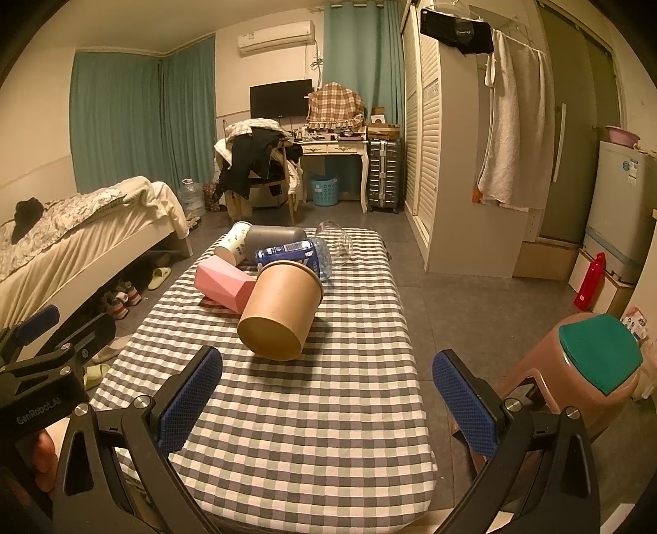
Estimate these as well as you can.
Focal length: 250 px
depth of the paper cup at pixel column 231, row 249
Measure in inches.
16.9 in

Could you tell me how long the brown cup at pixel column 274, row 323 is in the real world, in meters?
0.117 m

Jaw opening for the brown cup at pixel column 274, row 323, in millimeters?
72 mm

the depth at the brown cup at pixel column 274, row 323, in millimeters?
237 mm

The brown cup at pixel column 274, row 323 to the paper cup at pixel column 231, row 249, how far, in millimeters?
247 mm

